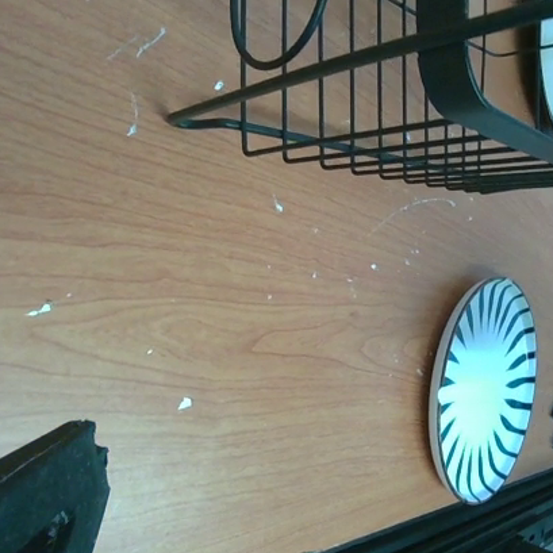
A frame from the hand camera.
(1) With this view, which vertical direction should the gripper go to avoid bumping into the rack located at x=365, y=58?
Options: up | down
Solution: down
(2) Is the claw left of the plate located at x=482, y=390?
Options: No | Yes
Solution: Yes
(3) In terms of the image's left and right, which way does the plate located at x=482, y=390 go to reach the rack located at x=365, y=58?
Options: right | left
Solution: left
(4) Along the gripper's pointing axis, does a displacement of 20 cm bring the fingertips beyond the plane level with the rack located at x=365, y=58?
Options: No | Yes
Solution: Yes
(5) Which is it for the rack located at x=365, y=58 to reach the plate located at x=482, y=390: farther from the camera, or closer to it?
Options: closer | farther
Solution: farther
